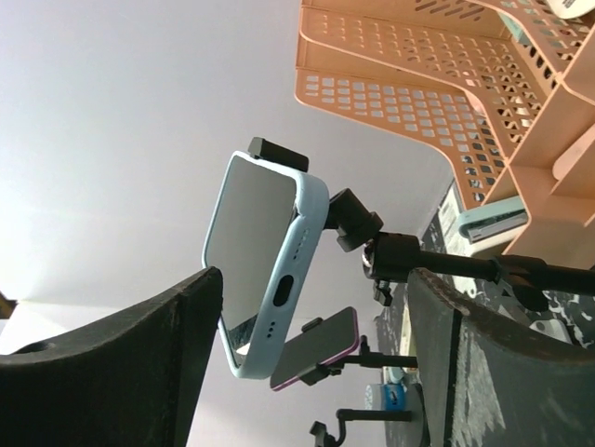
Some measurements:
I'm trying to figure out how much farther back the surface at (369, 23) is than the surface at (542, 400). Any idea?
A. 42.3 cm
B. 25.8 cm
A
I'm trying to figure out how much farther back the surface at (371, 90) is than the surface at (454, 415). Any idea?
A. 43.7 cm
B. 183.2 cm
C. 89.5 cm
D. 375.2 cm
A
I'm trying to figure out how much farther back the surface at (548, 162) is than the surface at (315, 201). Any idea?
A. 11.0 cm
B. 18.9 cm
B
